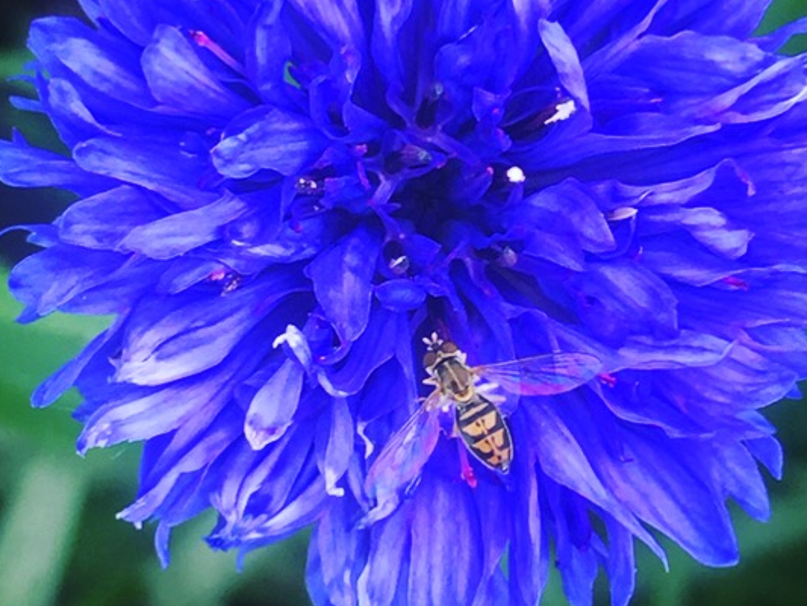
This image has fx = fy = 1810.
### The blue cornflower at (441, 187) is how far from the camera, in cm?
8.8 centimeters

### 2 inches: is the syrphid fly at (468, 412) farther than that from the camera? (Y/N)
Y

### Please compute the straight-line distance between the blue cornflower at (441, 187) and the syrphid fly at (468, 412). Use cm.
1.2 centimeters

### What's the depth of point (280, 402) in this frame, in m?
0.081 meters

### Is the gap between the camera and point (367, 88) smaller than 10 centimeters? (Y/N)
Y

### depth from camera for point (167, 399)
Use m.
0.082 meters

